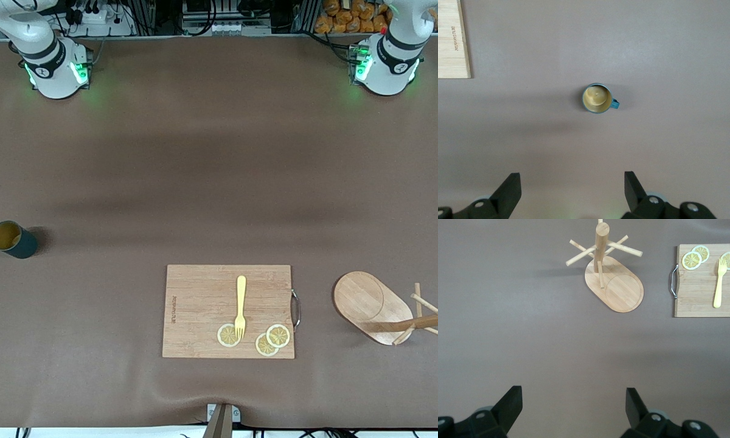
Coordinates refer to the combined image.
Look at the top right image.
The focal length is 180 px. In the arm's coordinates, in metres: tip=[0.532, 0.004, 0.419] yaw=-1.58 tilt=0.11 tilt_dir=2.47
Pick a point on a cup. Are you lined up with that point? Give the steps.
Cup: at (597, 97)
Where the gripper would land: (589, 102)
Gap right in the picture ≈ 0.026 m
Gap up in the picture ≈ 0.014 m
Picture right, in the arm's axes = (cos(yaw), sin(yaw)) = (cos(-1.58), sin(-1.58)) = (-0.009, -1.000)
Picture up, in the arm's axes = (-sin(yaw), cos(yaw)) = (1.000, -0.009)
Move = gap right * picture right + gap up * picture up = 0.026 * (-0.009, -1.000) + 0.014 * (1.000, -0.009) = (0.014, -0.026) m
Goal = tip + move = (0.532, 0.004) + (0.014, -0.026) = (0.546, -0.022) m
Length of the move = sqrt(0.014^2 + (-0.026)^2) = 0.030 m
Lined up (within 0.02 m)? 0.030 >= 0.02, so no
